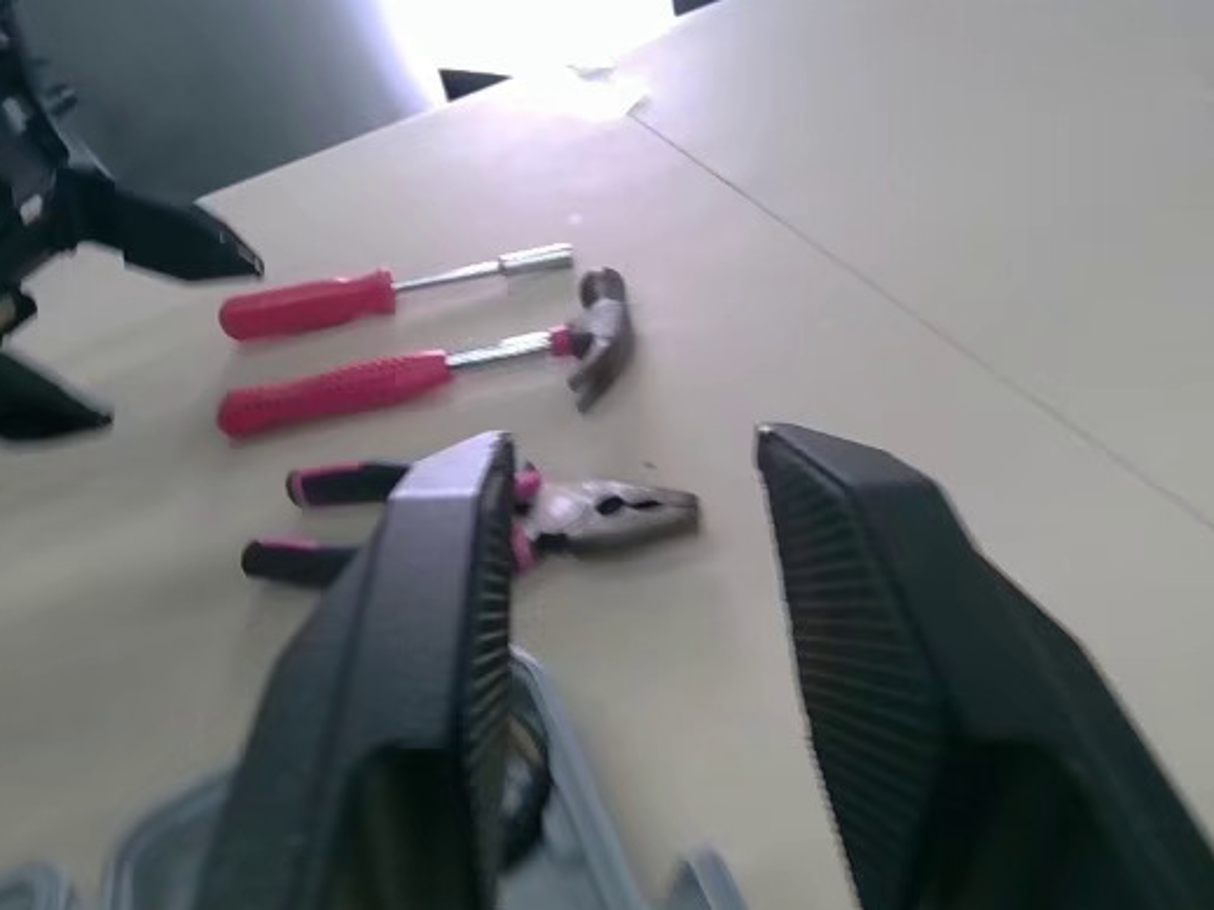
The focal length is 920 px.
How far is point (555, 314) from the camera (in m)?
0.41
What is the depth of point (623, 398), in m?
0.35
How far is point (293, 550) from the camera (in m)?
0.30
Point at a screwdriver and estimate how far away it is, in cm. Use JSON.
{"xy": [314, 305], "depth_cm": 43.4}
